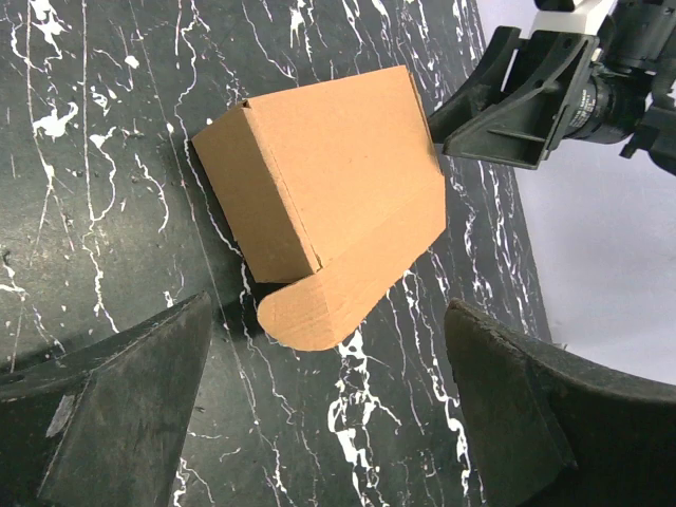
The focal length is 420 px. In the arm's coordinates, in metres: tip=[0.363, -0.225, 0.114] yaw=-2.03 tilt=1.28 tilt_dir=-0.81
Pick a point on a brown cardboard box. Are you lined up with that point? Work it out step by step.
Brown cardboard box: pixel (324, 174)
Where the gripper would land if lowered straight down: (181, 322)
Gap right in the image: about 0.047 m
Gap up in the image: about 0.083 m
Image right, in the arm's axes = (cos(yaw), sin(yaw)) = (cos(-2.03), sin(-2.03)) = (-0.443, -0.896)
Image up, in the arm's axes = (-sin(yaw), cos(yaw)) = (0.896, -0.443)
Move = gap right * image right + gap up * image up = 0.047 * (-0.443, -0.896) + 0.083 * (0.896, -0.443) = (0.054, -0.079) m
New position = tip + move = (0.363, -0.225) + (0.054, -0.079) = (0.417, -0.304) m
Distance to move = sqrt(0.054^2 + (-0.079)^2) = 0.096 m
Lined up (within 0.02 m)? 0.096 >= 0.02, so no
